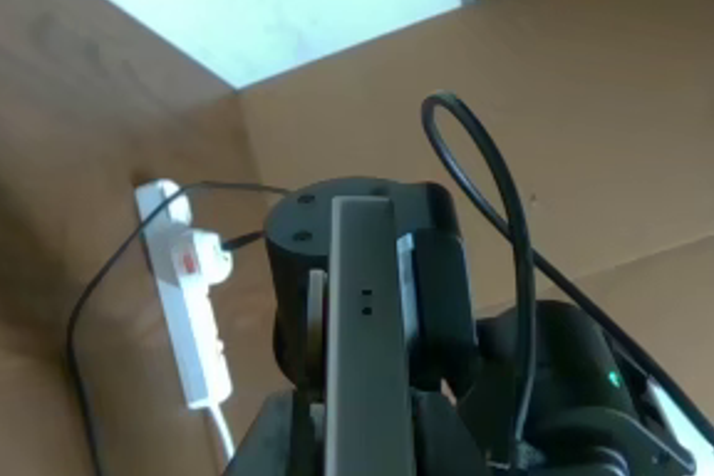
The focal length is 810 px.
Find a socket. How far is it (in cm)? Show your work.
Pixel: (192, 321)
Edge pixels: (171, 181), (226, 400)
Span in pixels = sqrt((226 - 171)^2 + (400 - 181)^2) = 226 px
True span: about 20.6 cm
Distance = focal length * true span / span in pixels = 810 * 20.6 / 226 = 73.8 cm
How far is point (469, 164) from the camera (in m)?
1.064
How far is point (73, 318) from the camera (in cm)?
57.1
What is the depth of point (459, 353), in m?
0.291
